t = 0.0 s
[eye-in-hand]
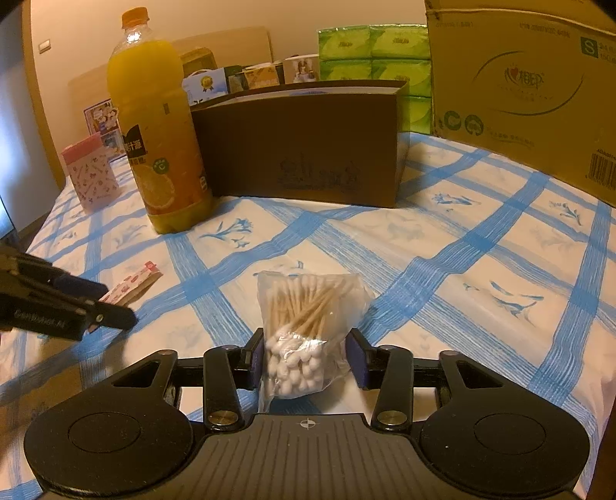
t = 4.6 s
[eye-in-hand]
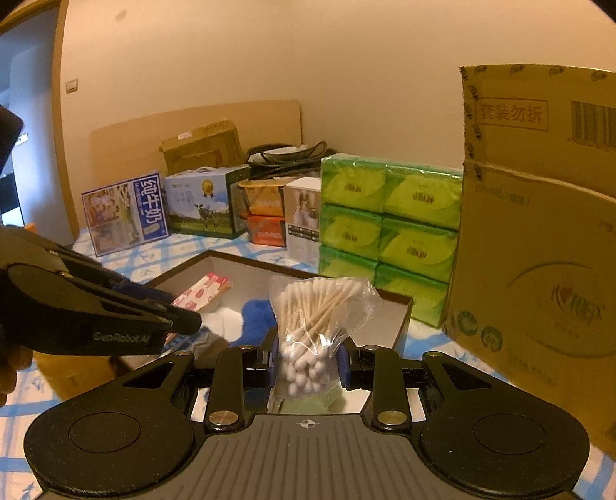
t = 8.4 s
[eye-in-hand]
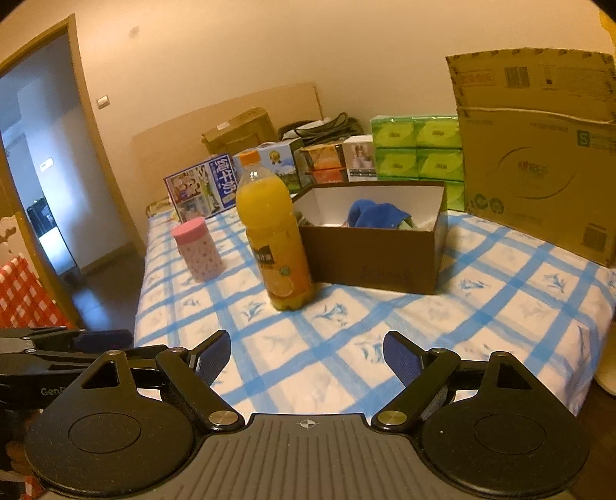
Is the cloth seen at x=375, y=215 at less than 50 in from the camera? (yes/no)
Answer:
yes
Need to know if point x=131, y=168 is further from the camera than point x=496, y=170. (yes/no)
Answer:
yes
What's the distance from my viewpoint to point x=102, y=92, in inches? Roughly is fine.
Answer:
50 in
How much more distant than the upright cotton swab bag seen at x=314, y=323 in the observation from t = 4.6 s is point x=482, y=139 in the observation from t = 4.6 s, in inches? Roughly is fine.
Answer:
5 in
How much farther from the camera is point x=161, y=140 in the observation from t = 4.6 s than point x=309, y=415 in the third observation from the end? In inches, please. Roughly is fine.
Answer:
51 in
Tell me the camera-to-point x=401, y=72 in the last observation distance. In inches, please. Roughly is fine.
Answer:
46 in
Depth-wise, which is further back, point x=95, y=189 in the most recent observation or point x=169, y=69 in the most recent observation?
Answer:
point x=95, y=189 in the most recent observation
